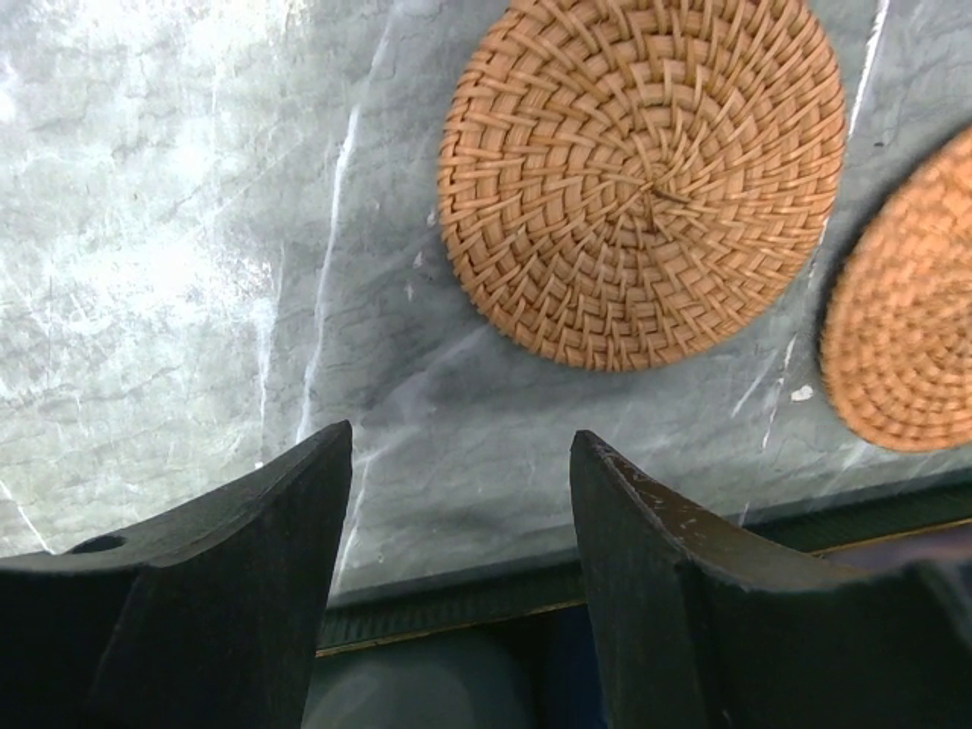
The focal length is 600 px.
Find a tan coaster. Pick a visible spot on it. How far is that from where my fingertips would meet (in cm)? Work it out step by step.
Where the fingertips would meet: at (460, 439), depth: about 14.9 cm
Tan coaster: at (640, 160), depth: about 13.7 cm
Forward = object depth - fingertip depth = 13.7 - 14.9 = -1.2 cm
Right of the fingertips: about 4.2 cm
Down from the fingertips: about -6.6 cm
Distance = sqrt(forward^2 + right^2 + down^2) = sqrt((-1.2)^2 + 4.2^2 + (-6.6)^2) = 7.9 cm
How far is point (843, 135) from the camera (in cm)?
14.2
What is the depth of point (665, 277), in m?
0.15
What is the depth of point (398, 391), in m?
0.16
